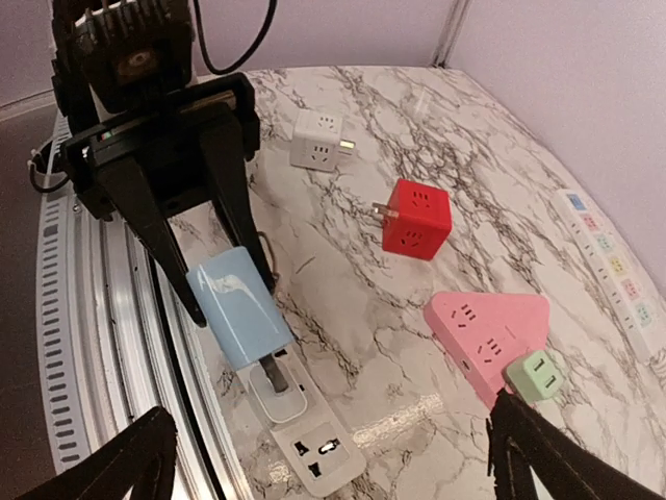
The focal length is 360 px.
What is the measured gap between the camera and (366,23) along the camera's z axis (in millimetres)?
678

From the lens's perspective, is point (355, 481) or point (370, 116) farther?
point (370, 116)

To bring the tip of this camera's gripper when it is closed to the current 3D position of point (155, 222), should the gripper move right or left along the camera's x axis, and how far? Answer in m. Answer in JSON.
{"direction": "left", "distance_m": 0.072}

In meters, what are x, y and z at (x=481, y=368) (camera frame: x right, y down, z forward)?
(0.141, 0.108, 0.291)

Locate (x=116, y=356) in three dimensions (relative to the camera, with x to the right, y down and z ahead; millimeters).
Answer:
(-183, 95, 269)

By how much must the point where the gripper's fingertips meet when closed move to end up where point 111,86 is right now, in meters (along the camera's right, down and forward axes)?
(-0.072, -0.105, 0.003)

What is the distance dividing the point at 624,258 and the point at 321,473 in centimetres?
53.7

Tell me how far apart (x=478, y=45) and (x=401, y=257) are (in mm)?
658

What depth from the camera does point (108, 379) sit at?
10.06 inches

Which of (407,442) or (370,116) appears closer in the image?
(407,442)

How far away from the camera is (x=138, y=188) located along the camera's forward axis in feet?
0.455

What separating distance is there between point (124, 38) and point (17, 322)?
334mm

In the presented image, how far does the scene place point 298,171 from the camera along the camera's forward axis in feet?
1.445

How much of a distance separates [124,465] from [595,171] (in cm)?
77.3

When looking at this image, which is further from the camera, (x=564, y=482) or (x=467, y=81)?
(x=467, y=81)

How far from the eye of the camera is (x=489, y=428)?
0.938ft

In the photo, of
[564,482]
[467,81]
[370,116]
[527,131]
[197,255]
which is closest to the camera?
[564,482]

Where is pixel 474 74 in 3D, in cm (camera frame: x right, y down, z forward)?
(36.4, -42.2, 75.7)

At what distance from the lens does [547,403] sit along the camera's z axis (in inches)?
12.12

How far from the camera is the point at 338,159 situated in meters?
0.468

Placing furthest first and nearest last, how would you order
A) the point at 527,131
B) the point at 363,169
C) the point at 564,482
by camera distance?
the point at 527,131 > the point at 363,169 > the point at 564,482

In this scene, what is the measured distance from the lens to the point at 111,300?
0.978ft

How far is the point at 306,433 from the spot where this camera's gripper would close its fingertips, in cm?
16.7

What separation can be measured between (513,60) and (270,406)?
0.806 metres

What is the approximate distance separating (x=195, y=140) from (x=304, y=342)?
8.33 inches

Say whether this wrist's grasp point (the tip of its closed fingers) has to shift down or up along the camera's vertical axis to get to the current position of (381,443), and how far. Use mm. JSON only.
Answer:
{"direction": "down", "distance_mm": 111}

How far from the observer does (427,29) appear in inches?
29.43
